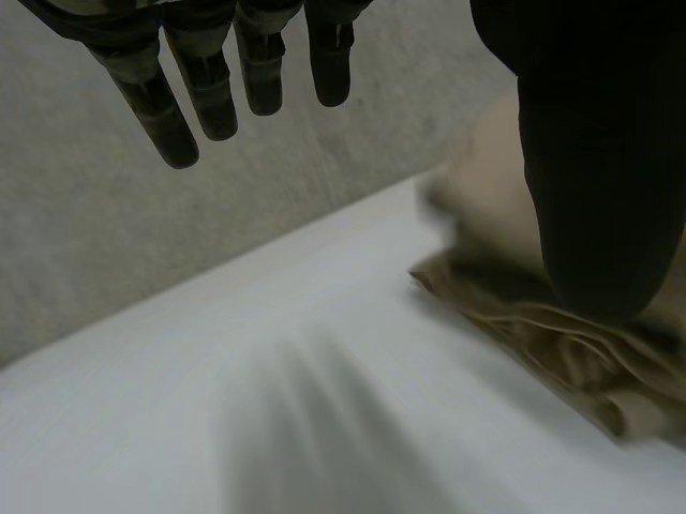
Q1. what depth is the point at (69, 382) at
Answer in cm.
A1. about 47.2 cm

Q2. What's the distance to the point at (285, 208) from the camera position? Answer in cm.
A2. about 68.6 cm

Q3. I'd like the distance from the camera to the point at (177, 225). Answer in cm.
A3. about 63.4 cm

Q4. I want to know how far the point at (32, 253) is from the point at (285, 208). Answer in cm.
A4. about 36.1 cm

